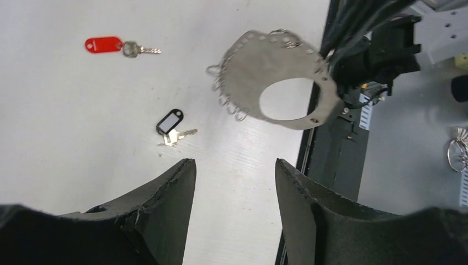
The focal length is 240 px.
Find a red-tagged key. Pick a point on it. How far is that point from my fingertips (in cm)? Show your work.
Where the fingertips would meet: at (234, 164), depth: about 14.9 cm
Red-tagged key: at (101, 44), depth: about 34.0 cm
Forward = object depth - fingertip depth = 34.0 - 14.9 = 19.1 cm
Right of the fingertips: about -19.2 cm
Down from the fingertips: about -14.7 cm
Distance = sqrt(forward^2 + right^2 + down^2) = sqrt(19.1^2 + (-19.2)^2 + (-14.7)^2) = 30.8 cm
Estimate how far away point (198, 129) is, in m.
0.380
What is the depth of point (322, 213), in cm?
6.8
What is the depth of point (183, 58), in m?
0.381
